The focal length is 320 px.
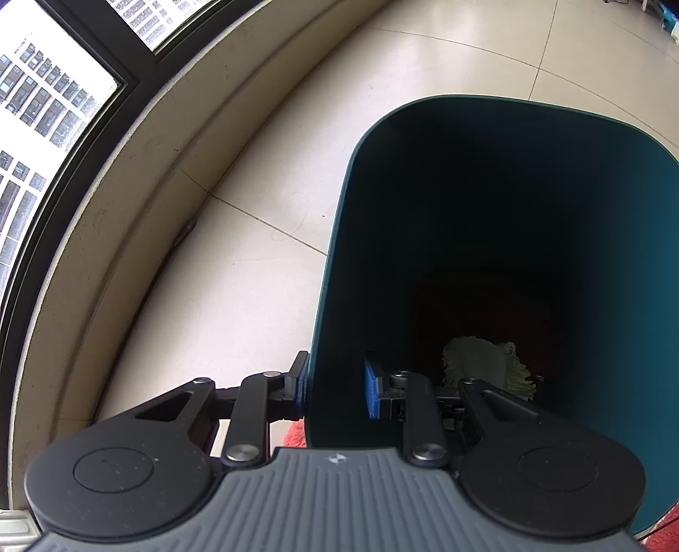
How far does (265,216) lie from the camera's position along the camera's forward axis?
19.89 inches

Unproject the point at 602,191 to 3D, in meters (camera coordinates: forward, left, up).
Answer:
(0.159, -0.186, 0.065)

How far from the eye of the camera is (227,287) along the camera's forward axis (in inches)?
19.20

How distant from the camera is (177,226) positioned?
544 millimetres

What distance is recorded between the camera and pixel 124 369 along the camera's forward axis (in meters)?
0.513

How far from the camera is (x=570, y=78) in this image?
0.419 metres

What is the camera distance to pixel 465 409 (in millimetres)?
83

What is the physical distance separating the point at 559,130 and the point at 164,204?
574 millimetres

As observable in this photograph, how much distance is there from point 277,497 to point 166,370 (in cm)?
52.6

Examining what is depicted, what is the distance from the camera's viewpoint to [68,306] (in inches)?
16.20

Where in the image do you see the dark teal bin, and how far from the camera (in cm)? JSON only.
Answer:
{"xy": [339, 237], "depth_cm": 14.2}

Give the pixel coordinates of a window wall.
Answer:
(127, 178)

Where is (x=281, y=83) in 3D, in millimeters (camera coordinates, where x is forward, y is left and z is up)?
(561, 116, 418)

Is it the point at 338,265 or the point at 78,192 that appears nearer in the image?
the point at 338,265

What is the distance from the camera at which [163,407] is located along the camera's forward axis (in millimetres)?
78

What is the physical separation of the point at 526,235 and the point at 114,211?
0.575m

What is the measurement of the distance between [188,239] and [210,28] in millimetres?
410

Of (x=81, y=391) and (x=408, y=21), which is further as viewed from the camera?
(x=408, y=21)

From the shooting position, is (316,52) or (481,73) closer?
(481,73)
